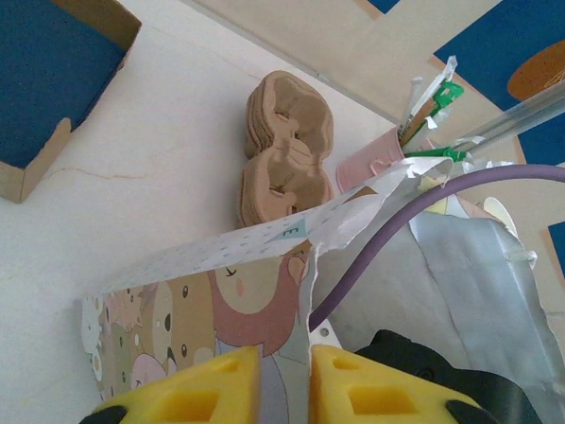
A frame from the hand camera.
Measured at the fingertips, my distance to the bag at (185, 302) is 2 in.
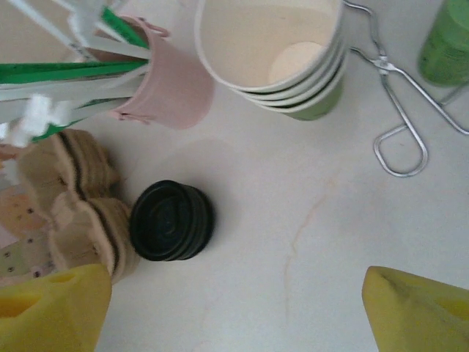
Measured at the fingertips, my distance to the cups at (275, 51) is 9 in.
